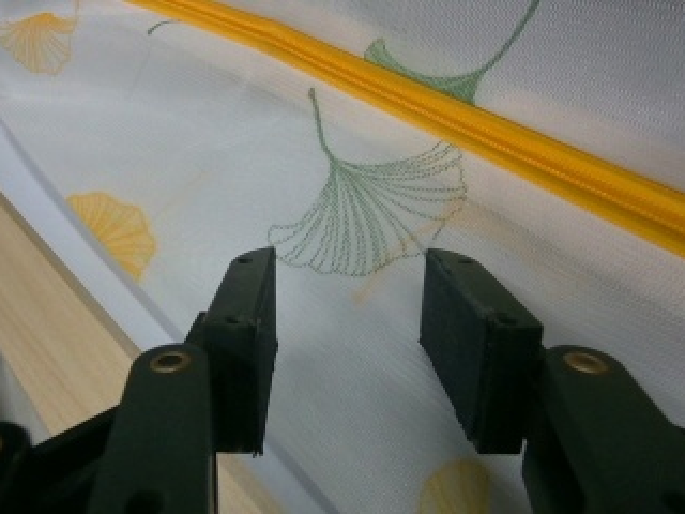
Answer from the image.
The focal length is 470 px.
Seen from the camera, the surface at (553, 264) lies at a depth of 0.10 meters.
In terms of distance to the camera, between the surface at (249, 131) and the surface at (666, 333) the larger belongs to the surface at (249, 131).
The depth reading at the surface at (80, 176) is 0.19 meters.
